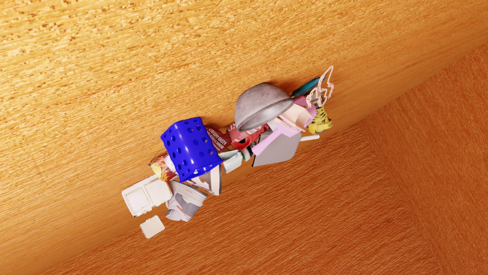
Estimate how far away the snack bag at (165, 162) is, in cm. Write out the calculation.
Endpoints: (156, 174), (222, 133)
Physical span ≈ 21.1 cm
Span in the image = √((222 − 156)² + (174 − 133)²) = 78 px
Focal length ≈ 350 px
Distance from the camera = focal length × physical span / span in the image = 350 × 21.1 / 78 = 94.7 cm
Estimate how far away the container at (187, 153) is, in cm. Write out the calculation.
Endpoints: (178, 121), (202, 175)
Physical span ≈ 13.0 cm
Span in the image = √((202 − 178)² + (175 − 121)²) = 59 px
Distance from the camera = focal length × physical span / span in the image = 350 × 13.0 / 59 = 77.1 cm
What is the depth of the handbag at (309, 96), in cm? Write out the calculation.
Endpoints: (333, 66), (293, 126)
Physical span ≈ 19.3 cm
Span in the image = √((333 − 293)² + (126 − 66)²) = 72 px
Distance from the camera = focal length × physical span / span in the image = 350 × 19.3 / 72 = 93.8 cm
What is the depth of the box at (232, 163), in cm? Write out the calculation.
Endpoints: (222, 164), (242, 156)
Physical span ≈ 7.4 cm
Span in the image = √((242 − 222)² + (164 − 156)²) = 22 px
Distance from the camera = focal length × physical span / span in the image = 350 × 7.4 / 22 = 117.7 cm
